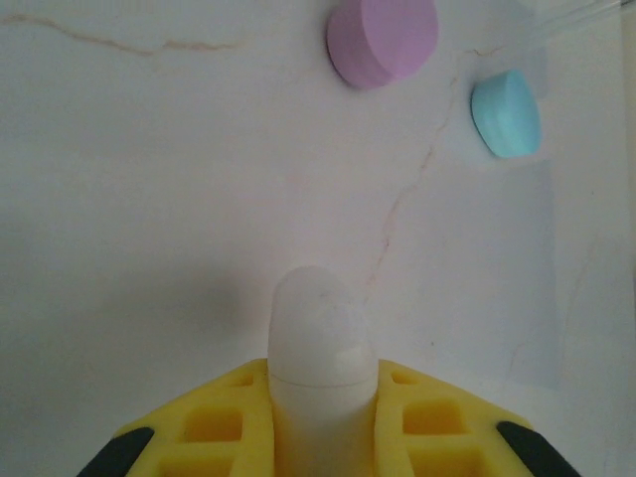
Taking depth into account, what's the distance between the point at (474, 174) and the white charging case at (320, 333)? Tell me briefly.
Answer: Looks like 21.3 centimeters.
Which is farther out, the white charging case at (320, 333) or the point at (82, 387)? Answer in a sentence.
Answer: The point at (82, 387) is the more distant one.
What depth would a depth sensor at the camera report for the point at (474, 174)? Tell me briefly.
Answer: About 24.9 centimeters.
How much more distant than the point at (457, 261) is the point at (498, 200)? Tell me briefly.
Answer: Looks like 3.9 centimeters.
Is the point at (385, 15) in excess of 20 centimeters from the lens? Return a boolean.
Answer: False
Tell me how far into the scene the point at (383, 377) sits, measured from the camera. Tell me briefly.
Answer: About 7.9 centimeters from the camera.
